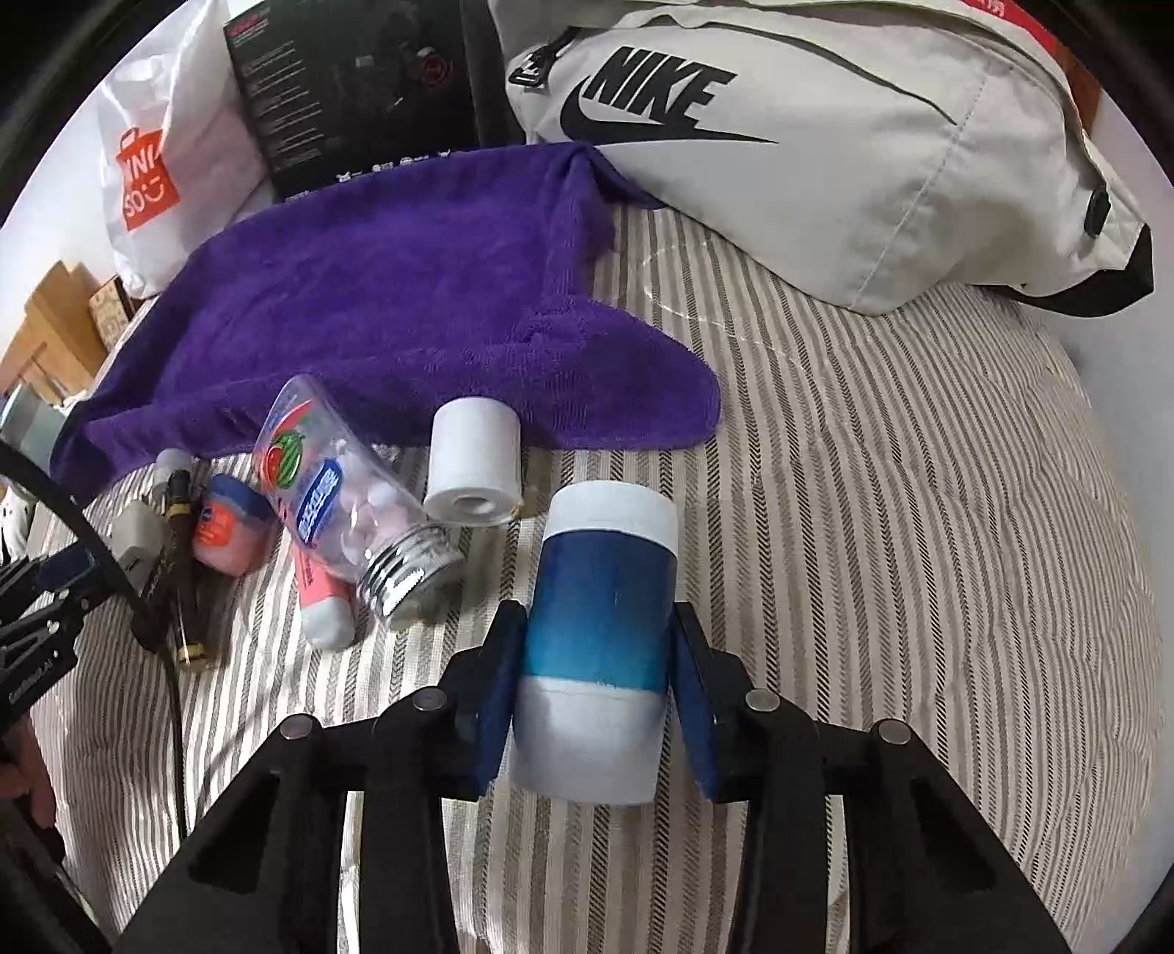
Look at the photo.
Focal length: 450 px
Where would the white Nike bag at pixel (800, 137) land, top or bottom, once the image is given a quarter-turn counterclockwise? Top.
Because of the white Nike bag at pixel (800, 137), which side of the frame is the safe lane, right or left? Left.
